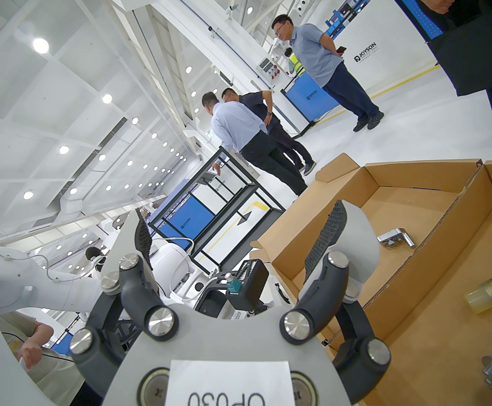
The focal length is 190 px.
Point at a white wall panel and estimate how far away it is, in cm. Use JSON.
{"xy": [364, 53], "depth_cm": 258.9}
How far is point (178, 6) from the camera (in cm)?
307.9
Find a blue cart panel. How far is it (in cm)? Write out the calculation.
Position in the image: (311, 96)
Endpoints: (295, 82), (324, 114)
Size in pixels = √((324 − 295)² + (114 − 82)²) = 43 px
True size ≈ 95.4 cm
Depth = focal length × true size ÷ size in pixels = 190 × 95.4 ÷ 43 = 421.5 cm
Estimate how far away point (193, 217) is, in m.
3.080
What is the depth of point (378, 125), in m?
2.092
